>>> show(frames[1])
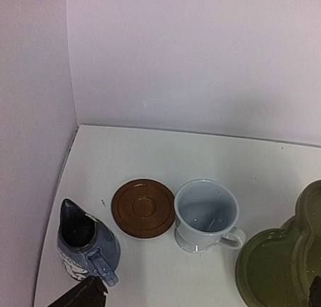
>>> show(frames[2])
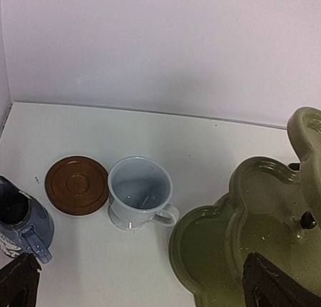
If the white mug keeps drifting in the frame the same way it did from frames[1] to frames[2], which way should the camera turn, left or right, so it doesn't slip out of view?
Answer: Left.
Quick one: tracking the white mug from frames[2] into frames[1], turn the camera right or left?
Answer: Right.
